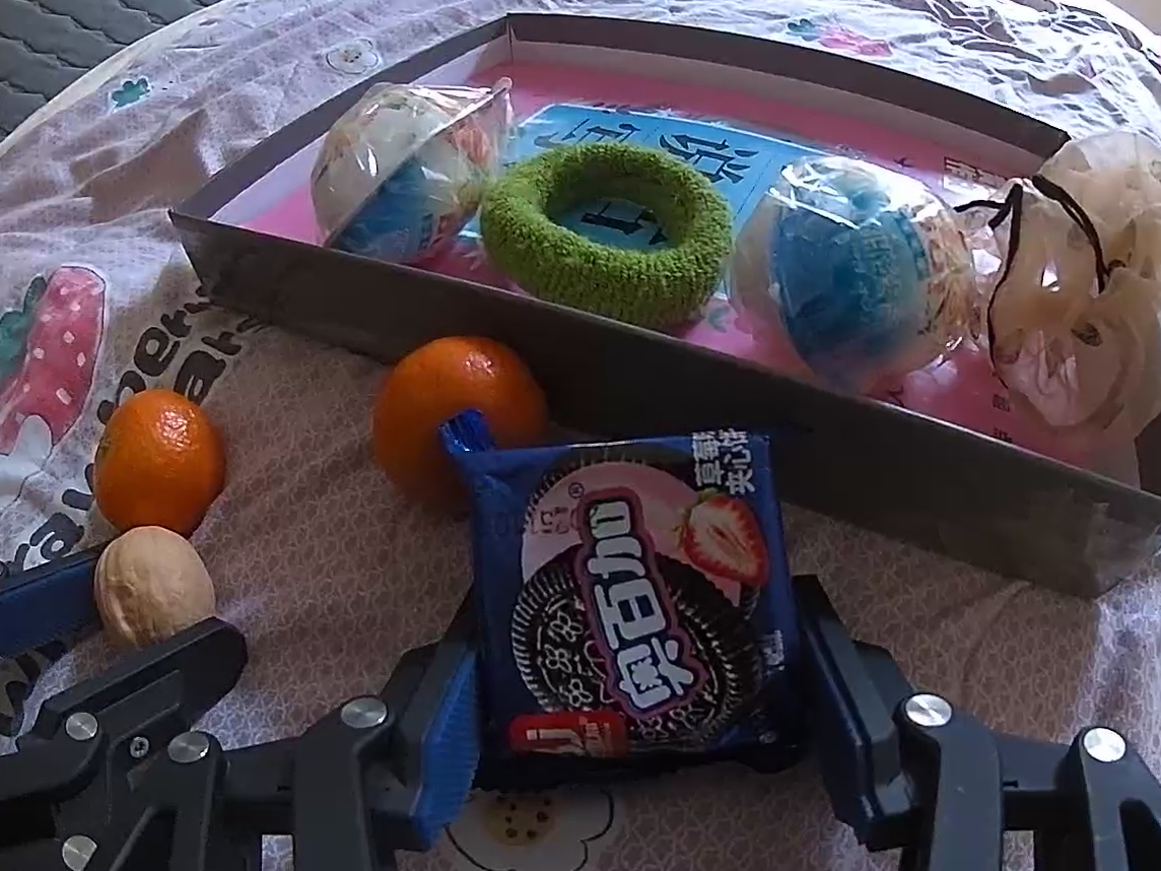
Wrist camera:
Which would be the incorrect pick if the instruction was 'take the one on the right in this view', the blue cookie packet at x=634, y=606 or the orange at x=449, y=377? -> the orange
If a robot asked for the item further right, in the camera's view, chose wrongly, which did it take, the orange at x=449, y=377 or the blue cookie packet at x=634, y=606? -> the orange
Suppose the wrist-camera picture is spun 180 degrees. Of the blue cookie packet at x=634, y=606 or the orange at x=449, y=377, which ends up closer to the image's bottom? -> the orange
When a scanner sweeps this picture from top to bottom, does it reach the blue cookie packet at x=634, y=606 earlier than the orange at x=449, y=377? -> no
